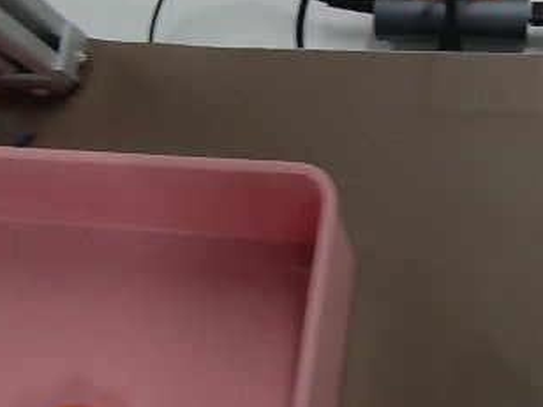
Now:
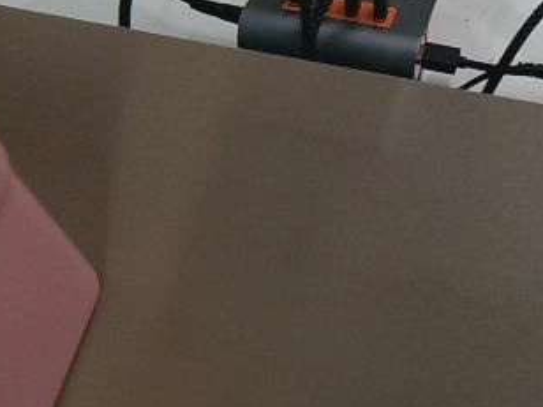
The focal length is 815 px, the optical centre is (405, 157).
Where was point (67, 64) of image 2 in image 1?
[279, 87]
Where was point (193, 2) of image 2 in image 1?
[329, 1]
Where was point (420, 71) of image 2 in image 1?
[530, 28]
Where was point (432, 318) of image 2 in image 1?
out of view
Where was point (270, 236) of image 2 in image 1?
[470, 196]
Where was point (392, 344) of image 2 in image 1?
out of view
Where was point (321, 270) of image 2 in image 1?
[514, 215]
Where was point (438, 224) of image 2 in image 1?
out of view
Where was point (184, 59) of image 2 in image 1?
[368, 67]
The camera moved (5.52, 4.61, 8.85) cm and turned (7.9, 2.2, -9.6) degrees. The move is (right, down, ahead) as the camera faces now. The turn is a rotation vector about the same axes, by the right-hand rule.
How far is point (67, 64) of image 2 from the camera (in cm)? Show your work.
In image 1: (279, 87)
Lens distortion: small
Without the rotation = (279, 87) rotated by (-7.9, -2.2, 9.6) degrees = (252, 176)
Disparity in x = 252 - 67 = 185 px
Pixels from centre = 252 - 405 = -153 px
Depth = (focal length * move right - pixels from centre * move ahead) / disparity = (815 * 5.52 - (-153) * 8.85) / 185 = (4498.8 - (-1354.05)) / 185 = 5852.85 / 185 = 31.6 cm
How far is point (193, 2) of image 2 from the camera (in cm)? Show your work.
In image 1: (329, 1)
Lens distortion: small
Without the rotation = (329, 1) rotated by (-7.9, -2.2, 9.6) degrees = (316, 101)
Disparity in x = 316 - 193 = 123 px
Pixels from centre = 316 - 405 = -89 px
Depth = (focal length * move right - pixels from centre * move ahead) / disparity = (815 * 5.52 - (-89) * 8.85) / 123 = (4498.8 - (-787.65)) / 123 = 5286.45 / 123 = 43.0 cm
